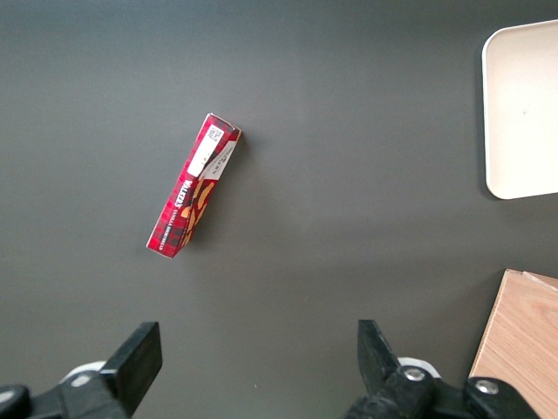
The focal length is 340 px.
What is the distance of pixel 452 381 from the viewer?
63.6 cm

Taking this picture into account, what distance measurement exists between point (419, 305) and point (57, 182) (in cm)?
66.2

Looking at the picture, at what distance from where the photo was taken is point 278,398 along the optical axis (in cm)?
63.6

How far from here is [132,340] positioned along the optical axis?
119 millimetres

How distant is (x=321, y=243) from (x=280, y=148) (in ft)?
0.577

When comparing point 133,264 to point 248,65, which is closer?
point 248,65

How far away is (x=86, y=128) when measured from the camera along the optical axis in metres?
0.551

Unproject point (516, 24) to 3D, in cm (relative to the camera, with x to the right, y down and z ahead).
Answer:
(36.4, -29.2, 52.1)

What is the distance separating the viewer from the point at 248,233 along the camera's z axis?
582 millimetres

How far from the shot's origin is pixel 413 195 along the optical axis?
0.570 m

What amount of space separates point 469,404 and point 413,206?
0.516 m

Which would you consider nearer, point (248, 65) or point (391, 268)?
point (248, 65)

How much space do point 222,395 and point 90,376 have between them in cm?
61.5

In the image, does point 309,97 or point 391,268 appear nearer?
point 309,97

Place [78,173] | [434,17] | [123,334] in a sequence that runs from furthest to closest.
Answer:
[123,334], [78,173], [434,17]

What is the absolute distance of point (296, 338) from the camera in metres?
0.615

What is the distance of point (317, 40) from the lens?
527 millimetres

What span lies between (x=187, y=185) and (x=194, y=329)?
292 millimetres

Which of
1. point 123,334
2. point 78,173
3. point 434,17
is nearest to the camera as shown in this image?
point 434,17

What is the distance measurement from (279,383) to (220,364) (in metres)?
0.117

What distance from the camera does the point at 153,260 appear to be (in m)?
0.588

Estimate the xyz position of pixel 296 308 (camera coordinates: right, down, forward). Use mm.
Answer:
(26, 169, 604)

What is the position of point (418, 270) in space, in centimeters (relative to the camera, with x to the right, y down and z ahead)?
(24.1, 9.8, 59.2)
